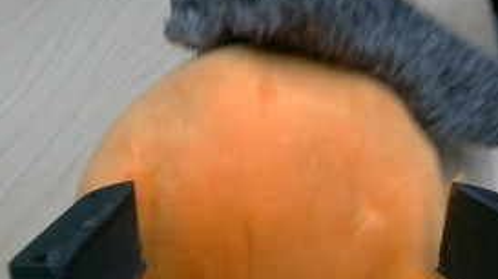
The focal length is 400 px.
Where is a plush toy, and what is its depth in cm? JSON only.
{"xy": [272, 146], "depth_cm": 8.9}
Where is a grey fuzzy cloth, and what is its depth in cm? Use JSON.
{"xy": [272, 2], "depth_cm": 10.3}
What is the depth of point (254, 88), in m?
0.102
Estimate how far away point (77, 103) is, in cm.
28.9
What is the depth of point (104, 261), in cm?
7.3
